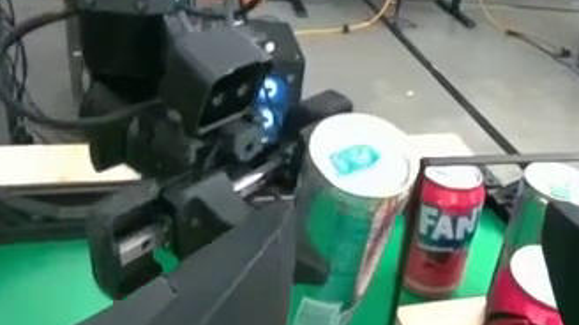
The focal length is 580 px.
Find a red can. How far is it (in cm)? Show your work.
Pixel: (454, 193)
Edge pixels: (418, 225), (473, 236)
Span in pixels = sqrt((473 - 418)**2 + (236 - 225)**2) = 56 px
Physical span ~ 5.1 cm
Distance from the camera = focal length * physical span / span in pixels = 580 * 5.1 / 56 = 52.8 cm
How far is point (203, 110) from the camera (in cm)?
30.5
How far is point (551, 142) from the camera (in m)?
2.881
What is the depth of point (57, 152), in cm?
65.5
